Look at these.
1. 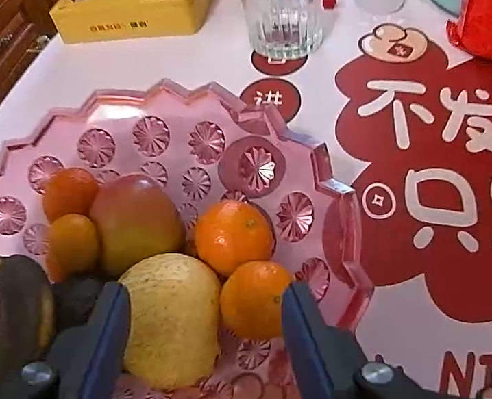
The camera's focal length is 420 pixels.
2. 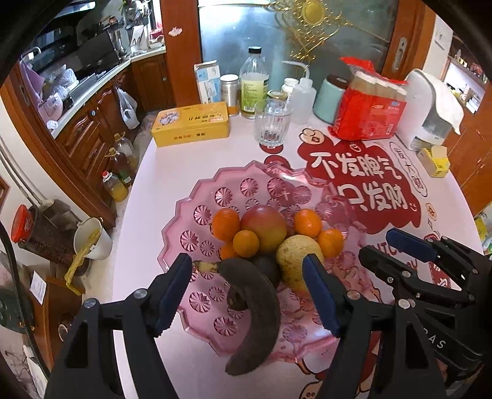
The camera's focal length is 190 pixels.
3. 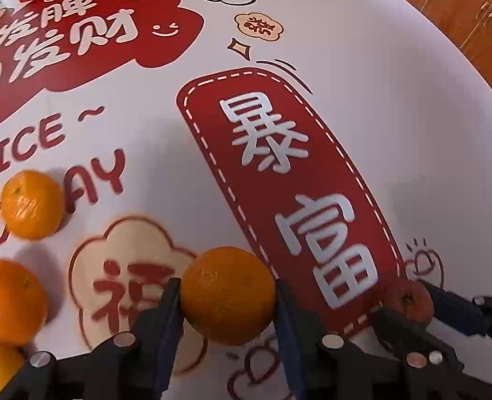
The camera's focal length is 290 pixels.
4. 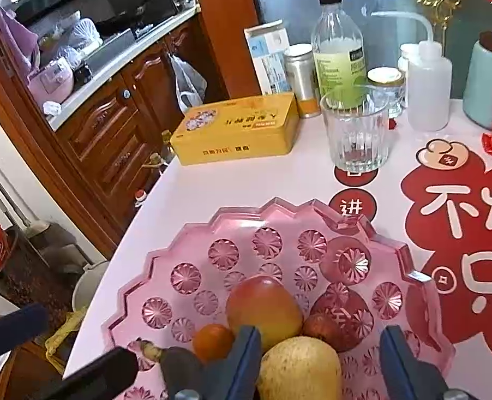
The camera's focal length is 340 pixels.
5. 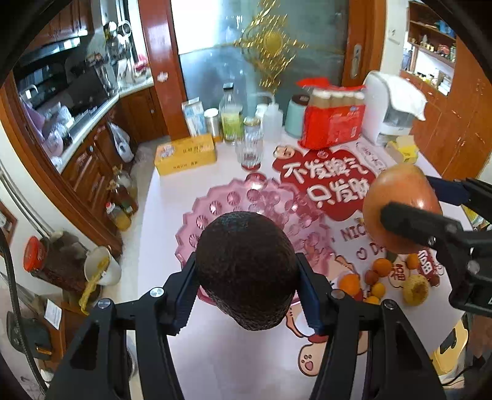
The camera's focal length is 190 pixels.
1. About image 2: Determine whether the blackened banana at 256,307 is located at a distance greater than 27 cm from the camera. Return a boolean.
False
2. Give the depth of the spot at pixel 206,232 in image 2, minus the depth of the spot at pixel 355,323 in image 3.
11.8 cm
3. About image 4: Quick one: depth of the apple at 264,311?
About 23.7 cm
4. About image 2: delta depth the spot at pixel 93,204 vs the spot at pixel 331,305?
About 79.8 cm
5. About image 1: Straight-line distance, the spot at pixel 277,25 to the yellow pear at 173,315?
About 28.2 cm
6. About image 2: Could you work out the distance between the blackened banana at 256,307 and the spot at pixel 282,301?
About 9.0 cm
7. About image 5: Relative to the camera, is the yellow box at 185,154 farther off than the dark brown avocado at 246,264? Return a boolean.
True
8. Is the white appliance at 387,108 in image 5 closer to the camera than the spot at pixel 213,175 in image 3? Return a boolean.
False
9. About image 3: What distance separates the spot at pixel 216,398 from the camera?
About 12.3 cm
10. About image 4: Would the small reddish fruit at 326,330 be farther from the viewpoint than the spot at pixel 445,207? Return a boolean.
False
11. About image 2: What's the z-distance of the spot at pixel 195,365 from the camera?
About 19.2 cm
